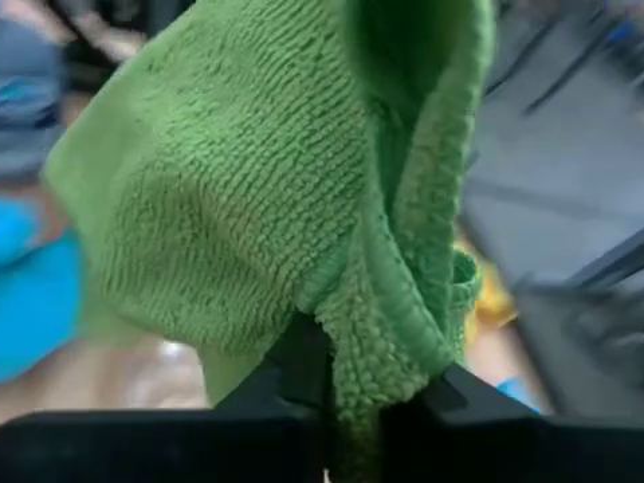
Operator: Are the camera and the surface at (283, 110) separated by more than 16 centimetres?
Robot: no
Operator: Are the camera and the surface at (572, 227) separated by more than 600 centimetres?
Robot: no
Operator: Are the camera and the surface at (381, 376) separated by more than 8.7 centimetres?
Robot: no
